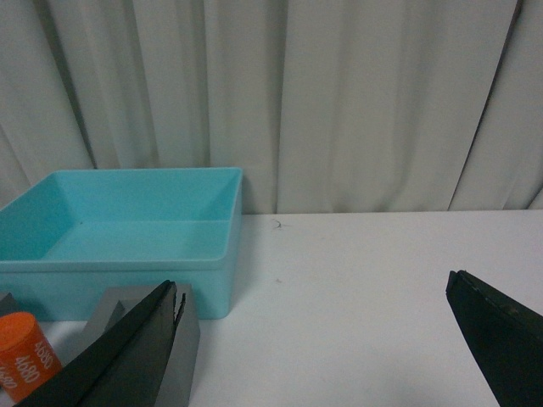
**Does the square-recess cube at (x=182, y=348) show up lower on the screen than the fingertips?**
yes

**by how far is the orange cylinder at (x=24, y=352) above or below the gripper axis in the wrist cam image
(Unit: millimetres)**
194 mm down

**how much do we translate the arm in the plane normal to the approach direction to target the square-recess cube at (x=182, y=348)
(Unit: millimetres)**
92 mm to the left, 202 mm down

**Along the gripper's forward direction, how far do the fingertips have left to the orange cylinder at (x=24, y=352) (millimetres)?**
119 mm

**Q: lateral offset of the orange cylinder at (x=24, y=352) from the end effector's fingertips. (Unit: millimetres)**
231 mm to the left

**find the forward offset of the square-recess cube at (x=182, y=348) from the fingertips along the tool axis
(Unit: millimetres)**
130 mm

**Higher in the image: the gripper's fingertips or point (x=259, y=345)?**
the gripper's fingertips

